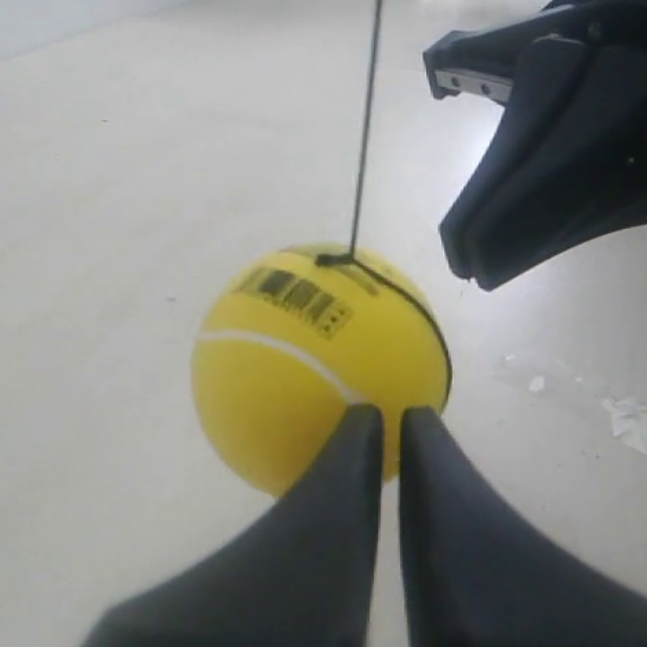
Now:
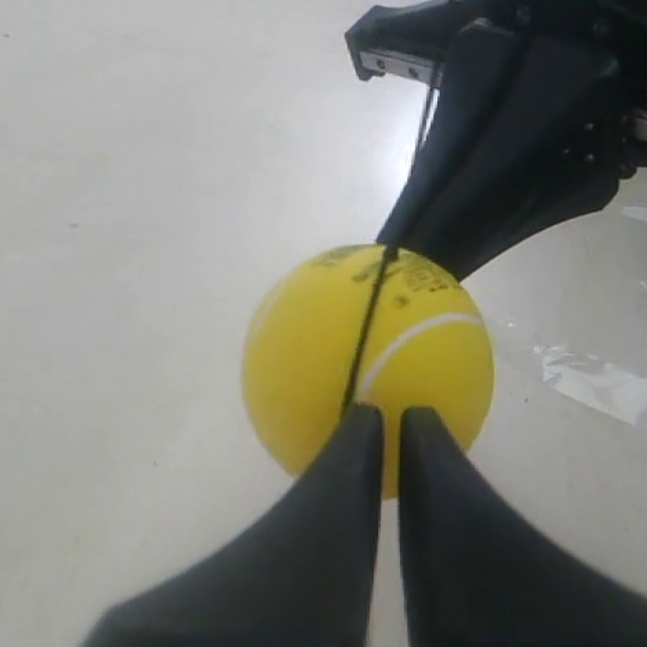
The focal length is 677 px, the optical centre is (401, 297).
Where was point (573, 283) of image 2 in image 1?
[642, 332]
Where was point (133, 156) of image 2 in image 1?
[220, 229]
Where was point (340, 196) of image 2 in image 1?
[409, 255]
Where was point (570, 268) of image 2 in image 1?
[638, 317]
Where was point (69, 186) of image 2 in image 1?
[166, 262]
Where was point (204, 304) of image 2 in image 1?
hidden
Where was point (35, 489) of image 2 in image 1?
[149, 552]
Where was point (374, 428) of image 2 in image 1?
on the gripper
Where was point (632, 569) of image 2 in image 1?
out of view
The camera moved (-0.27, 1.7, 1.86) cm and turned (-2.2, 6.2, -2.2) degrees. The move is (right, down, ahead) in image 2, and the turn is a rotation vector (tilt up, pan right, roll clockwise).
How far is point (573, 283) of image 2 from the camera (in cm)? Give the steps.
Match in image 1: (642, 332)
Lens distortion: small
With the camera's turn undone = (642, 332) rotated by (2.2, -6.2, 2.2) degrees = (561, 313)
Shift in y = 313 - 283 = 30 px
Pixels from centre = 313 - 297 = 16 px
Depth = (focal length * move down - pixels from centre * move ahead) / shift = (677 * 1.7 - 16 * 1.86) / 30 = (1150.9 - 29.76) / 30 = 1121.14 / 30 = 37.4 cm
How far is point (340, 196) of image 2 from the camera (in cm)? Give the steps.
Match in image 1: (409, 255)
Lens distortion: small
With the camera's turn undone = (409, 255) rotated by (2.2, -6.2, 2.2) degrees = (338, 227)
Shift in y = 227 - 196 = 31 px
Pixels from centre = 227 - 297 = -70 px
Depth = (focal length * move down - pixels from centre * move ahead) / shift = (677 * 1.7 - (-70) * 1.86) / 31 = (1150.9 - (-130.2)) / 31 = 1281.1 / 31 = 41.3 cm
